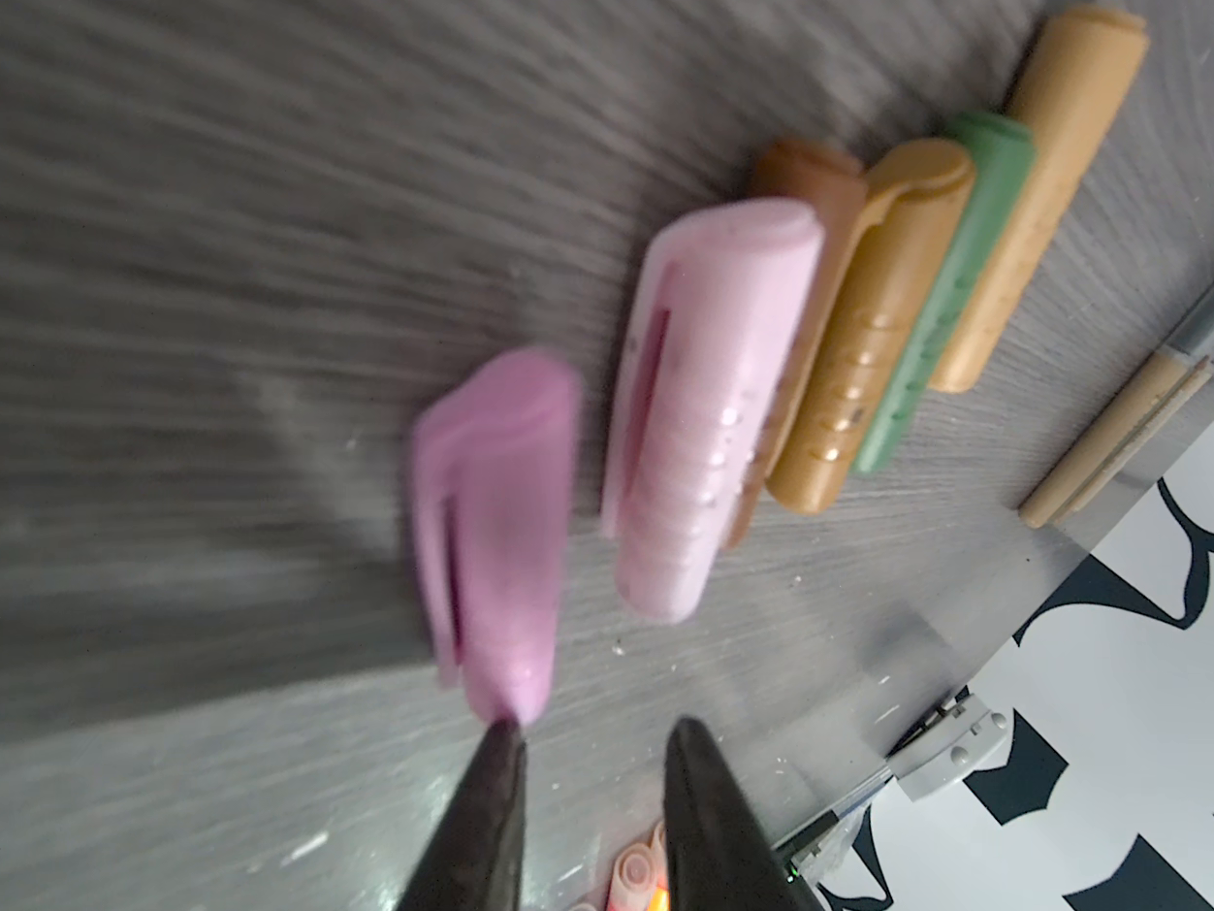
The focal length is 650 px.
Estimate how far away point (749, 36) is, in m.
0.065
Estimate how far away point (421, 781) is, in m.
0.118
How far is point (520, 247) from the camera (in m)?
0.064
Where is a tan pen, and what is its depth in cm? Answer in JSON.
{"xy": [919, 183], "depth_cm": 8.0}
